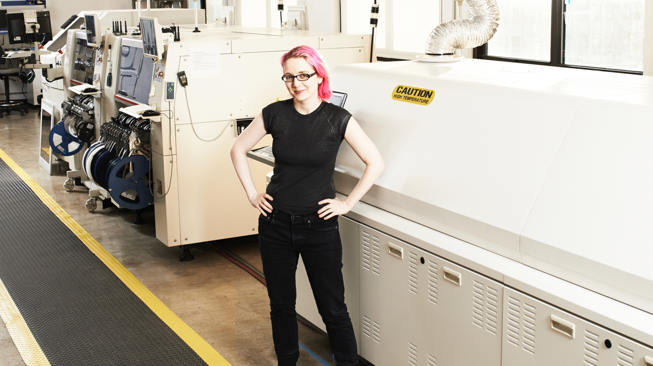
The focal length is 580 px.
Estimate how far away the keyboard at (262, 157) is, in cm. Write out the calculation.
Edge pixels: (247, 155), (273, 156)
Actual size ≈ 12.5 cm
Size in pixels = √((273 − 247)² + (156 − 155)²) = 26 px
Distance from the camera = focal length × actual size ÷ size in pixels = 580 × 12.5 ÷ 26 = 278.8 cm
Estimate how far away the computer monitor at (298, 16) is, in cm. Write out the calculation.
Edge pixels: (299, 5), (299, 29)
Actual size ≈ 19.1 cm
Size in pixels = 29 − 5 = 24 px
Distance from the camera = focal length × actual size ÷ size in pixels = 580 × 19.1 ÷ 24 = 461.6 cm
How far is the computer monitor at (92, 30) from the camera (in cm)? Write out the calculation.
Edge pixels: (91, 13), (95, 47)
Actual size ≈ 28.9 cm
Size in pixels = √((95 − 91)² + (47 − 13)²) = 34 px
Distance from the camera = focal length × actual size ÷ size in pixels = 580 × 28.9 ÷ 34 = 493.0 cm
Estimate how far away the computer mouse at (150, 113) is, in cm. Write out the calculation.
Edge pixels: (141, 114), (161, 113)
Actual size ≈ 11.7 cm
Size in pixels = √((161 − 141)² + (114 − 113)²) = 20 px
Distance from the camera = focal length × actual size ÷ size in pixels = 580 × 11.7 ÷ 20 = 339.3 cm
